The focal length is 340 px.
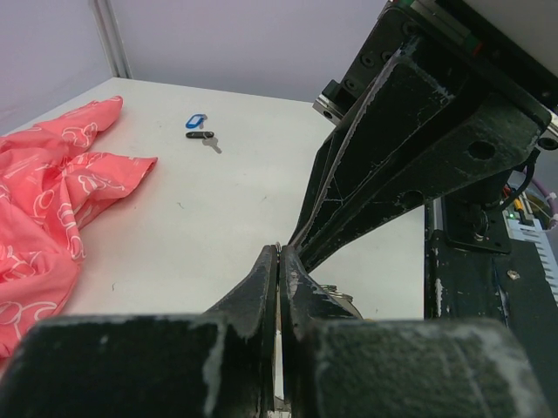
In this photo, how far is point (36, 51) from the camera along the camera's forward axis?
2.084 feet

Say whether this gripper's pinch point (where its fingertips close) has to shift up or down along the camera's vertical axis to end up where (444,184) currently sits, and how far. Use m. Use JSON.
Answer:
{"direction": "up", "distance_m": 0.028}

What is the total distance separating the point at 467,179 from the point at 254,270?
7.8cm

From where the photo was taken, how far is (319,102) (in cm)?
18.2

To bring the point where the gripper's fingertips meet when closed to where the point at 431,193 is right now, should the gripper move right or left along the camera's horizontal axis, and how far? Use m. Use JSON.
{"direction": "right", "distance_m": 0.056}

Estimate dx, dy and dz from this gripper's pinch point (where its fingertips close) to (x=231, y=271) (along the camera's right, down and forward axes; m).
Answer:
(-0.054, 0.048, 0.215)

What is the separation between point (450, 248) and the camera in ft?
1.278

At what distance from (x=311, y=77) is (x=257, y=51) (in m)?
0.127

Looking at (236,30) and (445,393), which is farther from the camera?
(236,30)

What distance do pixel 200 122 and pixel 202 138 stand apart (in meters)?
0.058

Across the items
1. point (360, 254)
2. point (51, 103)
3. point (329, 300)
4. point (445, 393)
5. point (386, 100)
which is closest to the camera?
point (445, 393)

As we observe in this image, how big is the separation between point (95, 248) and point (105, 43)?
612 millimetres

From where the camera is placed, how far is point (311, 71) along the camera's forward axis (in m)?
0.711

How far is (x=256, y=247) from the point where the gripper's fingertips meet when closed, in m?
0.244

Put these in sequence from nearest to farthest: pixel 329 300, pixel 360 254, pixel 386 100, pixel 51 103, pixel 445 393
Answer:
pixel 445 393 → pixel 329 300 → pixel 386 100 → pixel 360 254 → pixel 51 103

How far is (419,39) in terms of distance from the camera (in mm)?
98

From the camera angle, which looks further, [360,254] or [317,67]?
[317,67]

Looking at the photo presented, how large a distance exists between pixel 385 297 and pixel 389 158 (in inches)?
9.89

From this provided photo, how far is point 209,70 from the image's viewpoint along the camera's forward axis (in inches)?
30.53

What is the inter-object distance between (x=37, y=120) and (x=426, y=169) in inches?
29.26

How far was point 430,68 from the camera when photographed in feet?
0.317

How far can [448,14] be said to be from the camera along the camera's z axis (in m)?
0.099

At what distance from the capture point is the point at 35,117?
65.6 cm

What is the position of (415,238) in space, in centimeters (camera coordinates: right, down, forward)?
(15.6, 3.5, 40.4)

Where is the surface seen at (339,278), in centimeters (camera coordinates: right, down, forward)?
(5.8, 7.3, 35.8)

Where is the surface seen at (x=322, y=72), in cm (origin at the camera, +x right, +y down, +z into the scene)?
(7.9, -28.3, 70.6)

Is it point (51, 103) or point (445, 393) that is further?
point (51, 103)
